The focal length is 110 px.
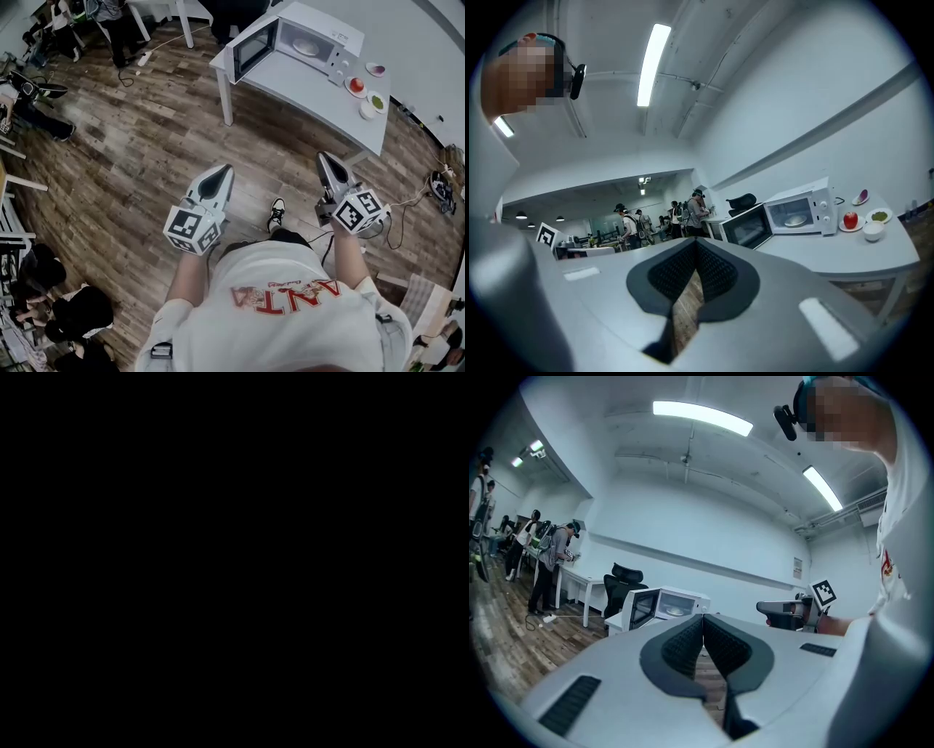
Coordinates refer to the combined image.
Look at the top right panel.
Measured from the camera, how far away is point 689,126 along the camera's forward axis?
106.38 inches

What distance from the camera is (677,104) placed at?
211.4 centimetres

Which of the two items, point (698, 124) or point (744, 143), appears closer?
point (744, 143)

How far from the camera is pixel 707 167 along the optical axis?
2.800 m

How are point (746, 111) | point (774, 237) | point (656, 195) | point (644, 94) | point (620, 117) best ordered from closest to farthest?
point (774, 237) → point (644, 94) → point (746, 111) → point (620, 117) → point (656, 195)

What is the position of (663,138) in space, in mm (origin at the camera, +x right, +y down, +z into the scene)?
(-1004, -1232, 2786)

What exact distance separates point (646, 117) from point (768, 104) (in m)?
2.305

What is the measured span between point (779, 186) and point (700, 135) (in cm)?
215.3

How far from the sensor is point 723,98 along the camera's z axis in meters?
1.851

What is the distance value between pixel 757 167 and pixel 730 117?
3.499 feet

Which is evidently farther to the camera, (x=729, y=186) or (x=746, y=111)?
(x=729, y=186)

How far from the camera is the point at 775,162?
4.890 ft

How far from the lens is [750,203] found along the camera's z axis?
3.585 ft

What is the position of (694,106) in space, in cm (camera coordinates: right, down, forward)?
(-11.4, -158.5, 198.1)

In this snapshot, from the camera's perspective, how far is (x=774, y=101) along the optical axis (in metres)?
1.144

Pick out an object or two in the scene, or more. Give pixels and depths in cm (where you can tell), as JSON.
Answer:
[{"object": "apple", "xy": [850, 220]}, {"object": "microwave", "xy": [821, 201]}, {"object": "plate", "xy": [794, 220], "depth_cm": 56.7}]

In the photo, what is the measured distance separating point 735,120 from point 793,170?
1292 mm

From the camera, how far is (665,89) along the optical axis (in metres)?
1.660
